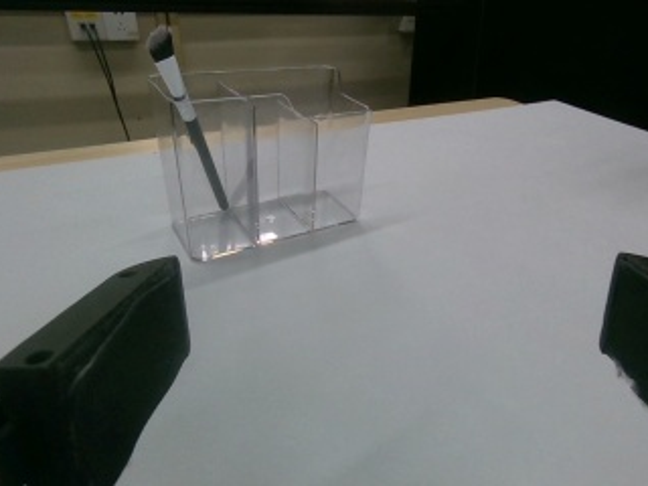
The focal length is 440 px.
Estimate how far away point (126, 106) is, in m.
1.352
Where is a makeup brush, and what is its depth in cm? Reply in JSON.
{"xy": [160, 45], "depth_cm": 19.2}
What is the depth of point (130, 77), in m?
1.321
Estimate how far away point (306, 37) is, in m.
1.601
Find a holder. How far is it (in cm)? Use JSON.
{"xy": [282, 124], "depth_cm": 25.8}
